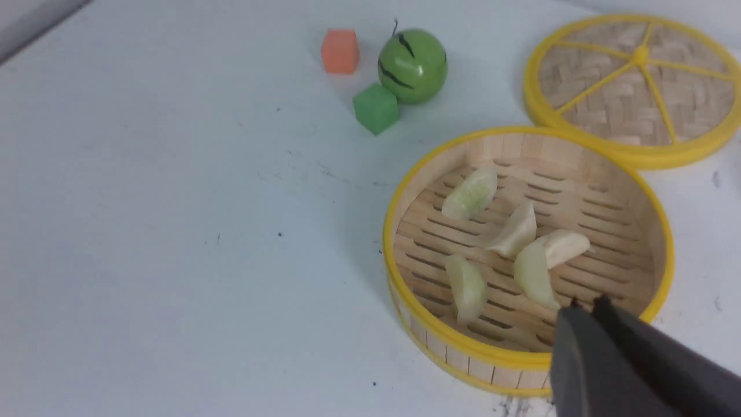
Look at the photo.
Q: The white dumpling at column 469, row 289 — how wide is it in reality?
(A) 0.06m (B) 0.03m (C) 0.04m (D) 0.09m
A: B
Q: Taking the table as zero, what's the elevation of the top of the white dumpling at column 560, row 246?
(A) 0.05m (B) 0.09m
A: A
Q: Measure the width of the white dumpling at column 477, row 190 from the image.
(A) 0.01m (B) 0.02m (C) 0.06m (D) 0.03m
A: D
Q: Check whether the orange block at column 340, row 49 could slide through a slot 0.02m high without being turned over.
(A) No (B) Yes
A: A
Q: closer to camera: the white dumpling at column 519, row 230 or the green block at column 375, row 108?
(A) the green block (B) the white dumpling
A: B
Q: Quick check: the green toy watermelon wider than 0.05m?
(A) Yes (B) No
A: A
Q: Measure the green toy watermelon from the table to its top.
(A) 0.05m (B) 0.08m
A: B
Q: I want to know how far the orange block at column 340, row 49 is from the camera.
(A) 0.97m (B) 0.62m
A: B
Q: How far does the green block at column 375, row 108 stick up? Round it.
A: 0.04m.
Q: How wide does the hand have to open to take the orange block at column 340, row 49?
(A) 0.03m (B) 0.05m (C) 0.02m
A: B
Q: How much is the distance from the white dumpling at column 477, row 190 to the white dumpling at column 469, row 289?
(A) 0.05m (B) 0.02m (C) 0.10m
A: C
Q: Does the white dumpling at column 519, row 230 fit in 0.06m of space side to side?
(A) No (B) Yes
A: B
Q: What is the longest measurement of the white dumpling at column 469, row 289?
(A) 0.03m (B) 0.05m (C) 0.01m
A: B
